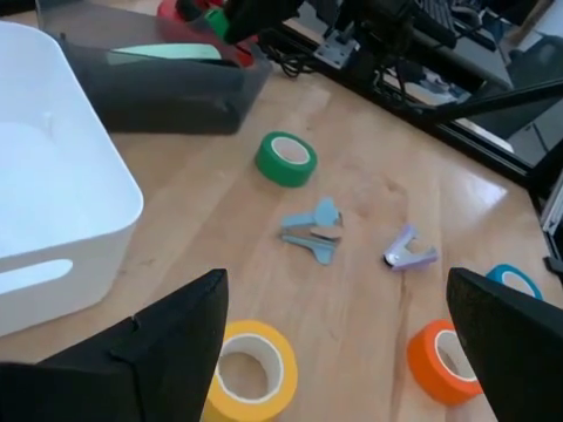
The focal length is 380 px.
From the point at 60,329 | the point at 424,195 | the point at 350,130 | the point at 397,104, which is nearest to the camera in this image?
the point at 60,329

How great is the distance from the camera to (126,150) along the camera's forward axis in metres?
0.35

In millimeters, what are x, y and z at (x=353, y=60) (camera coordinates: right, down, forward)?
(120, -249, 623)

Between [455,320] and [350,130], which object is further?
[350,130]

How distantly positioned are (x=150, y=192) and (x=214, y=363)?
0.25 meters

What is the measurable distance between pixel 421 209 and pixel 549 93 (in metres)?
0.29

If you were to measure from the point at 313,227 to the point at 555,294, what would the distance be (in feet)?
1.11

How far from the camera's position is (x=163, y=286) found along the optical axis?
0.27 metres

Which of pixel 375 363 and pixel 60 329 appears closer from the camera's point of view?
pixel 60 329

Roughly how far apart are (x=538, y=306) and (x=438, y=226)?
39.8 centimetres

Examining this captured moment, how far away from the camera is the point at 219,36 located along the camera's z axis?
1.313ft

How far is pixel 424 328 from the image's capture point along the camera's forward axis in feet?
1.00

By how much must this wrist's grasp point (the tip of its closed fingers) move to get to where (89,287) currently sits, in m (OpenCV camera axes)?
(-0.124, 0.023, 0.111)

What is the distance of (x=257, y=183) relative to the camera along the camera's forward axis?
38.2 cm

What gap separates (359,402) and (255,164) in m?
0.24

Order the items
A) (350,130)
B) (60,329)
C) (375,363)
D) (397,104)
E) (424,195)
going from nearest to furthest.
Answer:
(60,329) < (375,363) < (424,195) < (350,130) < (397,104)

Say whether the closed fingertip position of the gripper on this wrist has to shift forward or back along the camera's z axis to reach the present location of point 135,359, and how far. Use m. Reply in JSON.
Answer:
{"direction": "back", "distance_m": 0.048}

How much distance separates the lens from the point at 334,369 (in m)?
0.27

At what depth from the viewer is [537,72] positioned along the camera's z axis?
46.86 inches

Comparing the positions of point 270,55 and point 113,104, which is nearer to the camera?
point 113,104

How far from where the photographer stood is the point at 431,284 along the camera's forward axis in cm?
37.3

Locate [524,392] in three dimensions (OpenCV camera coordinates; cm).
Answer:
(4.9, 3.6, 7.2)

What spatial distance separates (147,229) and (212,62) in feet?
0.64

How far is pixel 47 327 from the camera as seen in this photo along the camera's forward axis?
0.22 m

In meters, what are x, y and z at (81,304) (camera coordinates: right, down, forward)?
(-0.118, 0.055, 0.230)

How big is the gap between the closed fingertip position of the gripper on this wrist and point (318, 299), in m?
0.21

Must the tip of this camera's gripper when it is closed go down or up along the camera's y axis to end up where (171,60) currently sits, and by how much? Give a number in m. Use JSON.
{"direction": "up", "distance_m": 0.145}
